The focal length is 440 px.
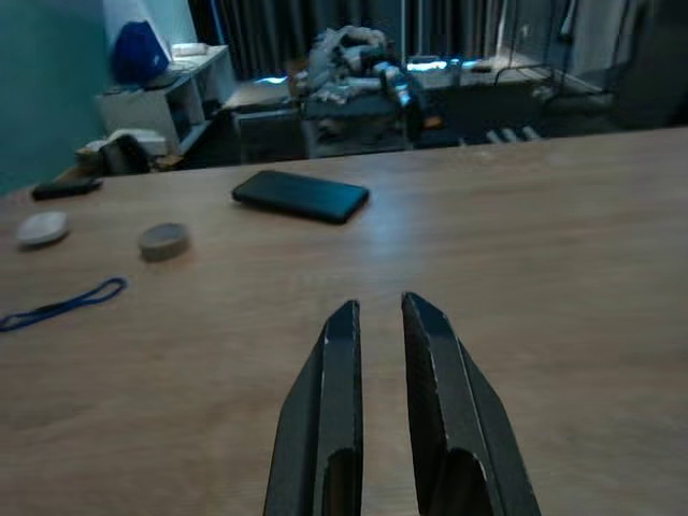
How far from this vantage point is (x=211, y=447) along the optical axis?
24.7 centimetres

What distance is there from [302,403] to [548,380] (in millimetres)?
238

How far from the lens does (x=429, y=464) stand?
0.070 metres

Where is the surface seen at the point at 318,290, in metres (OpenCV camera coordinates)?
(-0.024, 0.028, 0.360)

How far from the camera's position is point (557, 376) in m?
0.270

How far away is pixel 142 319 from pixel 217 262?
0.282ft

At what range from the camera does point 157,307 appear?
0.358m

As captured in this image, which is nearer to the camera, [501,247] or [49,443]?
[49,443]

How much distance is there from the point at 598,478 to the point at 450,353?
0.635 feet

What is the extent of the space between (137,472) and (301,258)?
212 millimetres

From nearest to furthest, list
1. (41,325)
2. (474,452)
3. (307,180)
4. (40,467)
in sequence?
(474,452), (40,467), (41,325), (307,180)

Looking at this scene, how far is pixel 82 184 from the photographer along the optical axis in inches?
22.92

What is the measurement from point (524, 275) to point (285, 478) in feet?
1.076

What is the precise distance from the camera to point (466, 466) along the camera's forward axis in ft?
0.218

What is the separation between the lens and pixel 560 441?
23.3 centimetres

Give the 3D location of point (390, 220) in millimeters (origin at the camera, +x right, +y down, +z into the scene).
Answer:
(42, -36, 448)

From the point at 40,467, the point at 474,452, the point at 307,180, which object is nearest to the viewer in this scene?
the point at 474,452

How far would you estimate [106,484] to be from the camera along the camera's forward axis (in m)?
0.234

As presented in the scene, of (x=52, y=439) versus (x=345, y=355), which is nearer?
(x=345, y=355)

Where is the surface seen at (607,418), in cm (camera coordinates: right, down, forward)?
(14.2, 8.9, 24.3)

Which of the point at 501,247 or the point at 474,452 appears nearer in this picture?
the point at 474,452

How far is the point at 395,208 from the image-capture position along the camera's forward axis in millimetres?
470

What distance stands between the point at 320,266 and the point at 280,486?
1.070 ft
